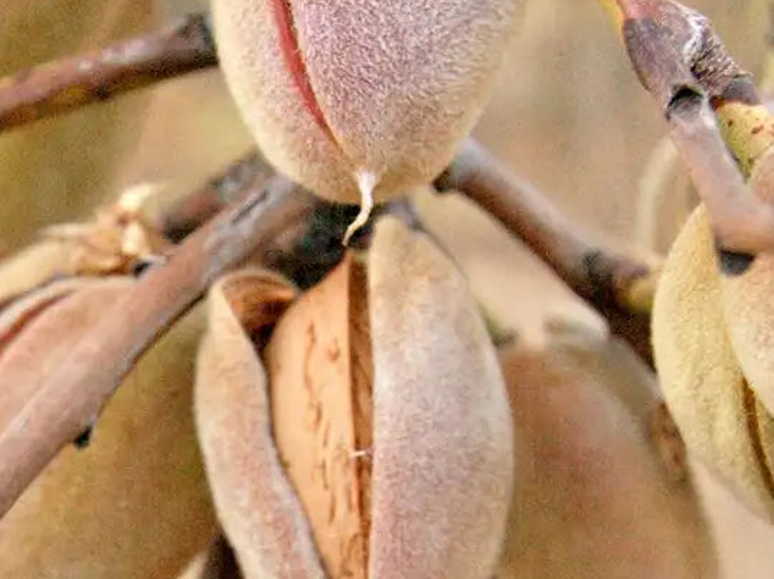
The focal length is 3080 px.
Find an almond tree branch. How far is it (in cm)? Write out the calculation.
Pixel: (557, 241)
Opposite edges: (456, 156), (647, 317)
Size in pixels = √((647 − 456)² + (317 − 156)²) = 250 px
Actual size ≈ 2.2 cm
Distance = focal length × actual size ÷ size in pixels = 3080 × 2.2 ÷ 250 = 27.1 cm
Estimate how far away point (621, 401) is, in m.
0.267
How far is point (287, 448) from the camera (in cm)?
24.1
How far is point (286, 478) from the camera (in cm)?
24.0
